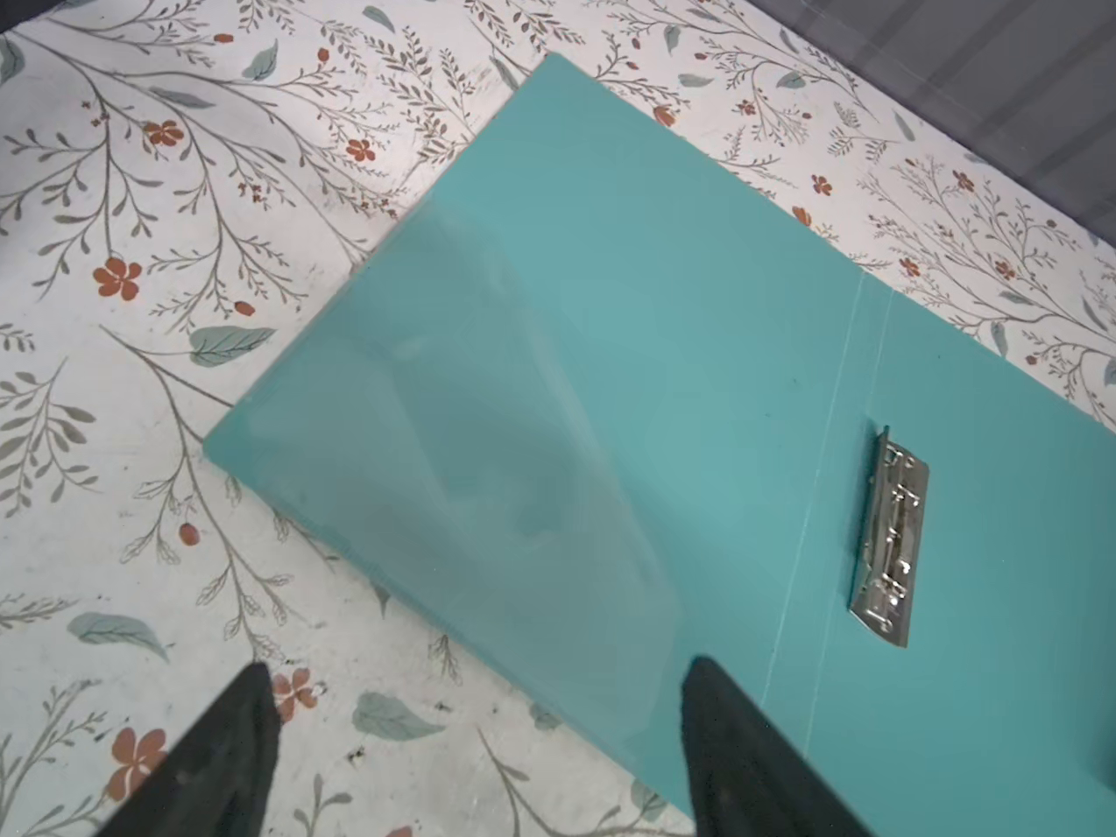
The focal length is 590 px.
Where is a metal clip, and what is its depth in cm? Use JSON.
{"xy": [882, 603], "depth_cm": 26.8}
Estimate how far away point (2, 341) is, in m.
0.218
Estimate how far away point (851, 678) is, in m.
0.251
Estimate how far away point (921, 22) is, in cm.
46.6
